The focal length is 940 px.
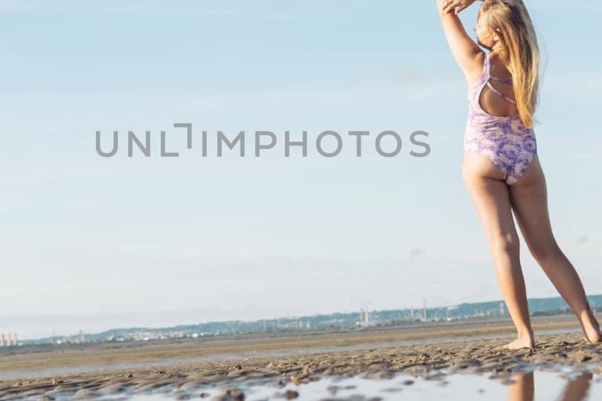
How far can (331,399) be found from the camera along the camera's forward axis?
552 cm

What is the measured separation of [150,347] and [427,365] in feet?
115

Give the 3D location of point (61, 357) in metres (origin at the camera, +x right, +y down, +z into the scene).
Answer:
(-7.66, 4.99, 30.06)

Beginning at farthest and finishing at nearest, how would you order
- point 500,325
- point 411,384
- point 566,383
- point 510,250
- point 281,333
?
1. point 281,333
2. point 500,325
3. point 510,250
4. point 411,384
5. point 566,383

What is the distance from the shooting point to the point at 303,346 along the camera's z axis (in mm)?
23331

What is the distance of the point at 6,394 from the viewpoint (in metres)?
7.72

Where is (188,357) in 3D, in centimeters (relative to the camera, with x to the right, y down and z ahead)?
(-242, 335, 2033)

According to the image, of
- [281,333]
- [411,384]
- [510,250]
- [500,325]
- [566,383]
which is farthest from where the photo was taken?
[281,333]

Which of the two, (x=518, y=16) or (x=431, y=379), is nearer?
(x=431, y=379)

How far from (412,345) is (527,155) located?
8.13 metres

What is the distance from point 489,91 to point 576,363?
2361mm

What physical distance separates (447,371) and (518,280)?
3.88ft

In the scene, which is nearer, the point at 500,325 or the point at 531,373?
the point at 531,373

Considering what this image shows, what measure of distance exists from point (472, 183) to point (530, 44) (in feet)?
3.96

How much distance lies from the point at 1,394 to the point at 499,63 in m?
4.89

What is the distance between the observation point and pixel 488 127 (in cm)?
765

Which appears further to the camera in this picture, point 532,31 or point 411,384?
point 532,31

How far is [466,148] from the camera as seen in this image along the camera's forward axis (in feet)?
25.6

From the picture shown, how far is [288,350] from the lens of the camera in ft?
67.7

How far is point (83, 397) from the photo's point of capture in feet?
22.9

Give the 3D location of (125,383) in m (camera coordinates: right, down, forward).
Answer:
(-1.47, 1.53, 7.90)

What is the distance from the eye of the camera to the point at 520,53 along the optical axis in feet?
24.6

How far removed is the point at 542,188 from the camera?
25.7 feet
